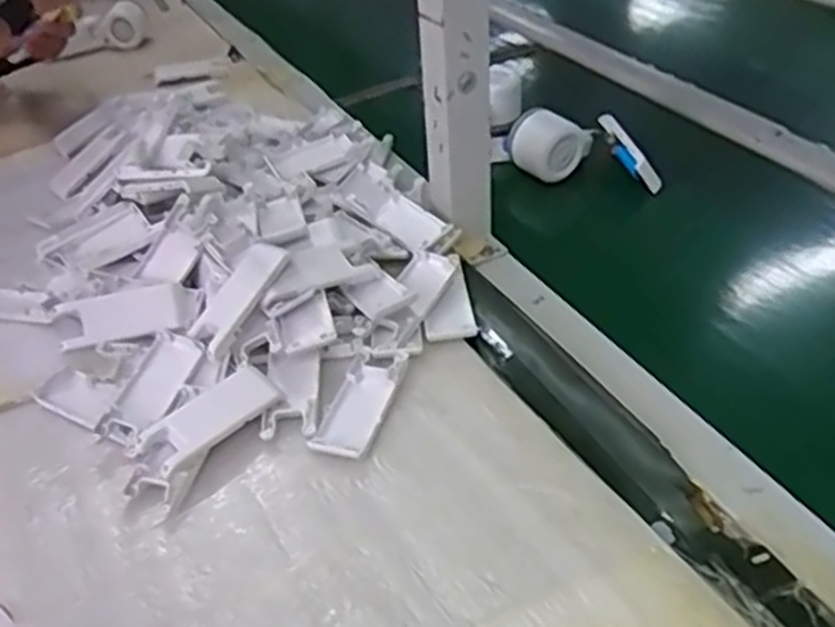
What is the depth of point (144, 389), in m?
0.56
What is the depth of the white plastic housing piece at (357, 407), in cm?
55.5
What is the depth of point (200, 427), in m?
0.53
